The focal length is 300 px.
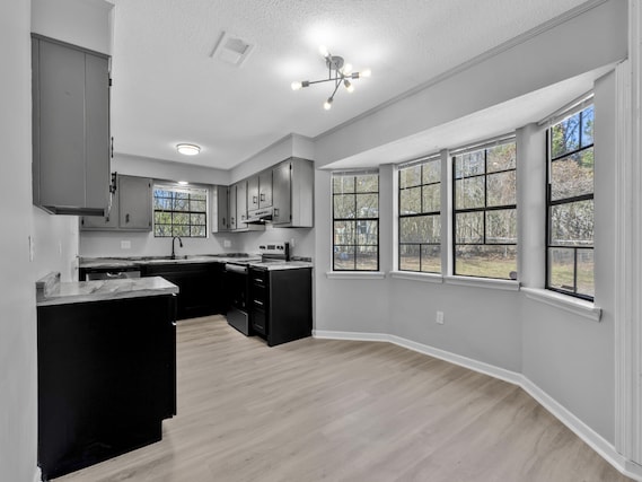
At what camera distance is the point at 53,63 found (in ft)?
5.09

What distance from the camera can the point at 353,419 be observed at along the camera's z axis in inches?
82.8

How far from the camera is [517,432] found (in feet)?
6.58

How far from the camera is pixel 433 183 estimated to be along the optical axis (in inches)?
135

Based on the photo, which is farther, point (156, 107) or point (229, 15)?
point (156, 107)

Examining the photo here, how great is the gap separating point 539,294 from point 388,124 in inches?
78.6

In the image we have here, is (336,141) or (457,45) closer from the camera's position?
(457,45)

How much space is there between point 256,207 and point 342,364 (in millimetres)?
2679

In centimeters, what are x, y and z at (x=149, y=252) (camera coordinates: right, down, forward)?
(-296, 19, 502)

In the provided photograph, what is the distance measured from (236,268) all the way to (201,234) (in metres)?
1.79

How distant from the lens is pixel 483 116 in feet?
8.08

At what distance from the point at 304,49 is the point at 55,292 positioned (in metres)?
2.23

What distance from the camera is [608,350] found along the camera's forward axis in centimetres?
185

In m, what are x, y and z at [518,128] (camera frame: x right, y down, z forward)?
(1.72, -0.99, 2.70)

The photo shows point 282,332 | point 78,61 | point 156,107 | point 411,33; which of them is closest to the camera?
point 78,61

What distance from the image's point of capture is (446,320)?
3191 mm

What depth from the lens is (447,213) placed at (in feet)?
10.7

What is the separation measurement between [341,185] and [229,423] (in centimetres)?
298

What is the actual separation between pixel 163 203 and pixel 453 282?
4.77 metres

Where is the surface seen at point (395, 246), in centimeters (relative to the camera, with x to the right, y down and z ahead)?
(91, 7, 377)

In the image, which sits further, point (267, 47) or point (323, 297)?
point (323, 297)

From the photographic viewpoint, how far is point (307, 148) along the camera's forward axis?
3983 millimetres

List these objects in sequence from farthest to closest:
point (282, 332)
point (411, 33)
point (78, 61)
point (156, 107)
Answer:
point (282, 332), point (156, 107), point (411, 33), point (78, 61)
